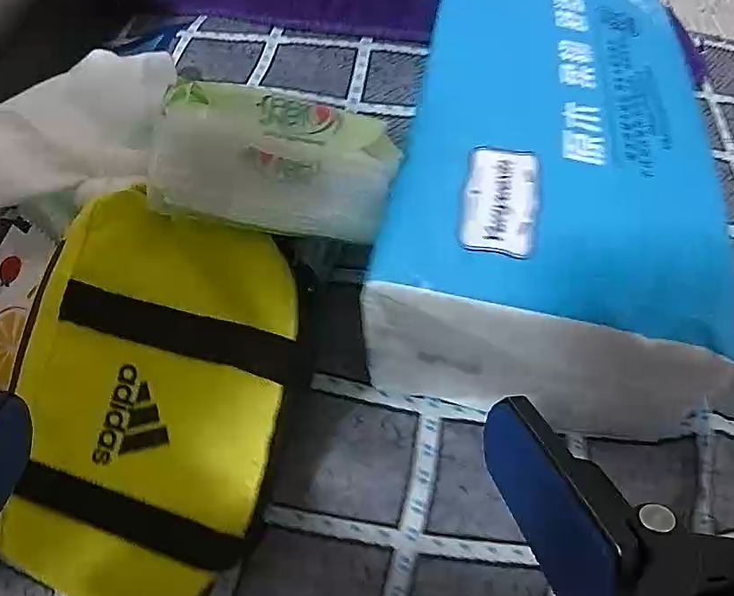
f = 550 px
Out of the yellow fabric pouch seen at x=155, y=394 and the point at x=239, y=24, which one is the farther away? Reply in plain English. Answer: Of the yellow fabric pouch seen at x=155, y=394 and the point at x=239, y=24, the more remote from the camera is the point at x=239, y=24.
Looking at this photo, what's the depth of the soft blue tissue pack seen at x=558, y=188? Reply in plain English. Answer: In this image, the depth of the soft blue tissue pack seen at x=558, y=188 is roughly 4.4 inches.
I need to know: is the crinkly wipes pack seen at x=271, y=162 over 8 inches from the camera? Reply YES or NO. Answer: NO.
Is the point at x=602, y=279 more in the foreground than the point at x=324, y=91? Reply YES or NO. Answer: YES.
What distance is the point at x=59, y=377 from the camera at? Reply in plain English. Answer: The estimated depth of the point at x=59, y=377 from the camera is 4.6 inches.
